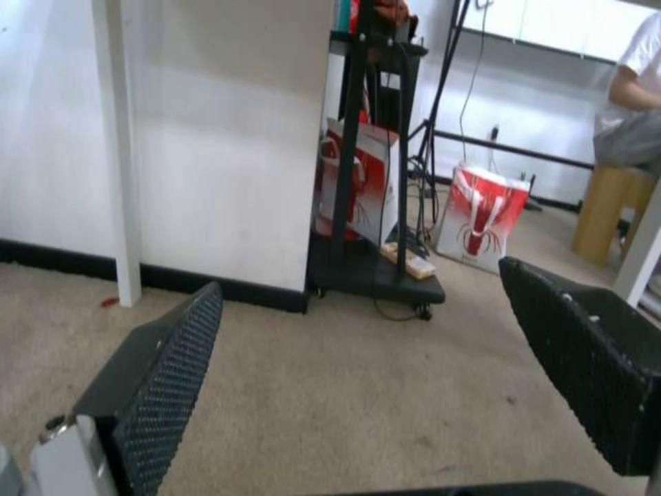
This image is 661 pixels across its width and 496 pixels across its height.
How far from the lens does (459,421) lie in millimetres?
713

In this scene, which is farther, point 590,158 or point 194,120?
point 590,158

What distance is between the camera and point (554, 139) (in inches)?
113.06

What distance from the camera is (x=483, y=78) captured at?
2720 millimetres

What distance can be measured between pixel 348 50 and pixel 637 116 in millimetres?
1602

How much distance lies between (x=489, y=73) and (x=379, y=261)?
226.6 cm

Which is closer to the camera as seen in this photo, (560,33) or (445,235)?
(445,235)

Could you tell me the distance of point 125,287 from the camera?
80.9cm

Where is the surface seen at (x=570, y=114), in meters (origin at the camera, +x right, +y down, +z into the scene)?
(2.007, -0.884, 2.812)

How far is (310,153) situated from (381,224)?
13.80 inches

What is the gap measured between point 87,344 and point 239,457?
40.6 centimetres

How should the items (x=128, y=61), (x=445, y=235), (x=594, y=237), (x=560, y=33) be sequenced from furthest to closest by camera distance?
(x=560, y=33) → (x=594, y=237) → (x=445, y=235) → (x=128, y=61)

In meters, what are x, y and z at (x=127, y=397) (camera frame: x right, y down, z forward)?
(-0.042, 0.022, 0.068)

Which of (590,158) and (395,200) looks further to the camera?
(590,158)

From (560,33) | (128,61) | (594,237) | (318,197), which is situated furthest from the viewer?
(560,33)

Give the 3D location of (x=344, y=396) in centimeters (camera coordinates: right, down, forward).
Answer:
(2.6, 22.7, 71.2)

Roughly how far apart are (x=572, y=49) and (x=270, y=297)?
2675mm

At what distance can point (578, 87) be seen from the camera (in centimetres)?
275.2

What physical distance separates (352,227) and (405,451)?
63.4 centimetres

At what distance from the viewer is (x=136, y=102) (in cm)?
76.9

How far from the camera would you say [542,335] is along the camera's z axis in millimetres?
95

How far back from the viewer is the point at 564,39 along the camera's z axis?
2.367m

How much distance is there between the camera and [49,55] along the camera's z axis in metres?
0.741
